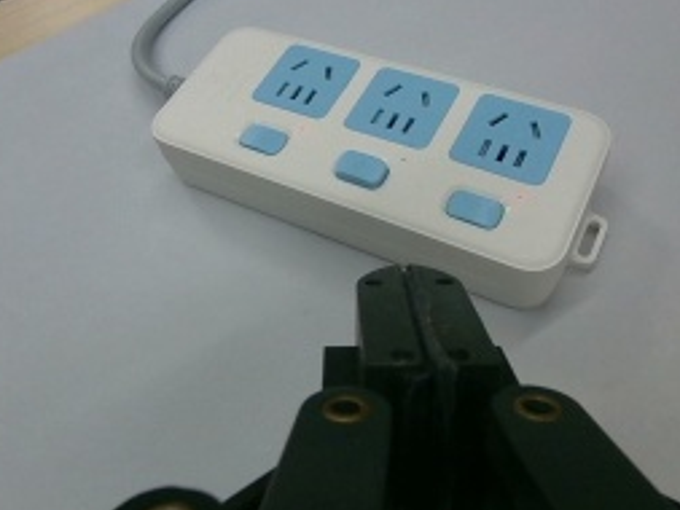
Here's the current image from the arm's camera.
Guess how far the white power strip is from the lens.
approx. 20.2 centimeters
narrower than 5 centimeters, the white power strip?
no
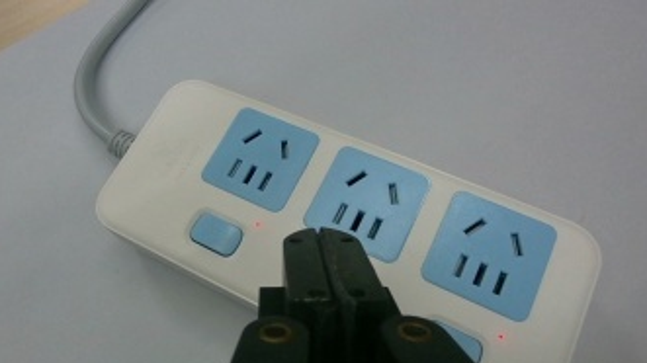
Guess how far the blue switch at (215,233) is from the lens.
approx. 14.7 centimeters
